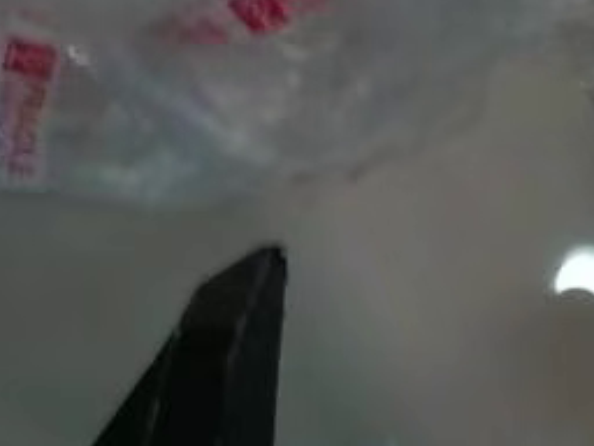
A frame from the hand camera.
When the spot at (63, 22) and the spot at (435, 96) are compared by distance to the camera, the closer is the spot at (63, 22).
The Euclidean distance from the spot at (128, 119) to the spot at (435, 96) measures 22 centimetres.
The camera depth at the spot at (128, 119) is 67 centimetres.
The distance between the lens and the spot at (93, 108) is 67 centimetres.
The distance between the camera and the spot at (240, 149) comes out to 66 centimetres.
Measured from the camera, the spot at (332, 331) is 70 centimetres away.
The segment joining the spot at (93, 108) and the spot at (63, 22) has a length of 13 centimetres.
